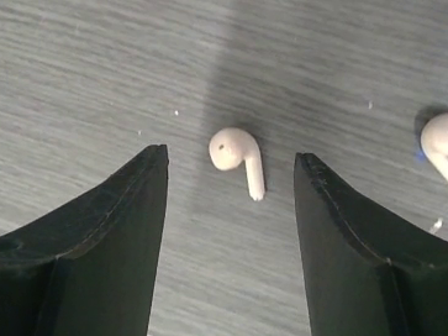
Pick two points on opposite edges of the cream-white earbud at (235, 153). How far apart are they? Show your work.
Real size ≈ 2.5 cm
Edges: (214, 135), (263, 177)
Size in pixels = sqrt((263 - 214)^2 + (177 - 135)^2) = 65 px
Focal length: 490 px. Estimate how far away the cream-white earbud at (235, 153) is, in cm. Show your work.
Depth = focal length * real size / size in pixels = 490 * 2.5 / 65 = 18.8 cm
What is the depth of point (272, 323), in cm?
20.6
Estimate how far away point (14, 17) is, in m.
0.202
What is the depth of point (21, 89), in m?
0.208
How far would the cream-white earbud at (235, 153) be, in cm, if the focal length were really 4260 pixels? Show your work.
Depth = focal length * real size / size in pixels = 4260 * 2.5 / 65 = 163.8 cm
